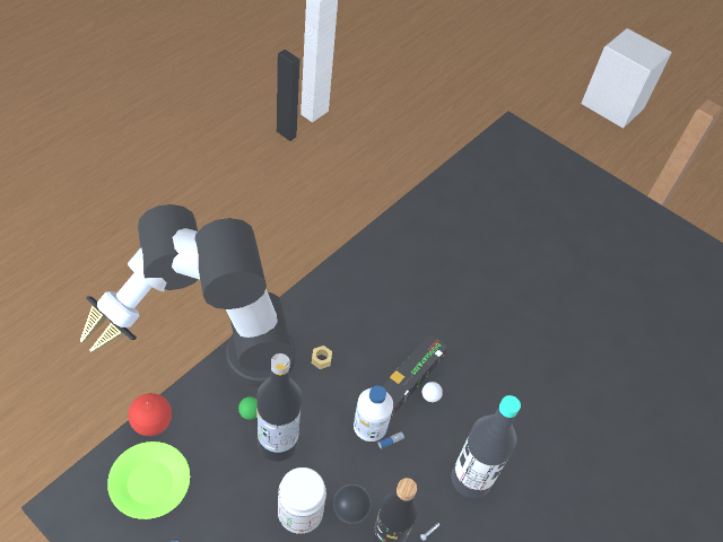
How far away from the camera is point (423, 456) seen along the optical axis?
1529 mm

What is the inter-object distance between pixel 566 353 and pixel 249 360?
2.187 feet

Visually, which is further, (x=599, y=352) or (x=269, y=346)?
(x=599, y=352)

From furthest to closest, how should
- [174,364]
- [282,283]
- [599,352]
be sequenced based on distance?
[282,283] > [174,364] > [599,352]

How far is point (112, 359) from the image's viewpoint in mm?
2554

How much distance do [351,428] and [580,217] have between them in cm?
78.8

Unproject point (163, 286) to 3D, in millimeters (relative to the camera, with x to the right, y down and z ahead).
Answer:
(-352, 27, 1417)

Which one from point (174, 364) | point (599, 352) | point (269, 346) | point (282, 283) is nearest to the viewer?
point (269, 346)

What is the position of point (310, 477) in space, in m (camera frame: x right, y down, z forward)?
(-0.087, 0.349, 1.363)

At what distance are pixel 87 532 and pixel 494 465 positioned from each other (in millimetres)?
710

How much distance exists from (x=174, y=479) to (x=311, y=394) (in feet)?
1.005

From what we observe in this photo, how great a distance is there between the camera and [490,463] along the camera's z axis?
1.363 meters

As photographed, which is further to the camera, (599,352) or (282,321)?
(599,352)

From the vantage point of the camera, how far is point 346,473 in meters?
1.493

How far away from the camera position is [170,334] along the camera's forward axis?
262.9cm

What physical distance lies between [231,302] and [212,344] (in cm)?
132.7

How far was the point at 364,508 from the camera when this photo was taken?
1.400 meters

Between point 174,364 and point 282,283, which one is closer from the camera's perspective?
point 174,364

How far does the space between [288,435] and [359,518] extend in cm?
18.9

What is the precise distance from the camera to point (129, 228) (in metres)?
2.875

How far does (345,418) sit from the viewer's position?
1560 mm

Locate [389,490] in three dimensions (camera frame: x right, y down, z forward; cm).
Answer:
(5.0, 40.3, 148.2)

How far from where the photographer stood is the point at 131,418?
1456mm
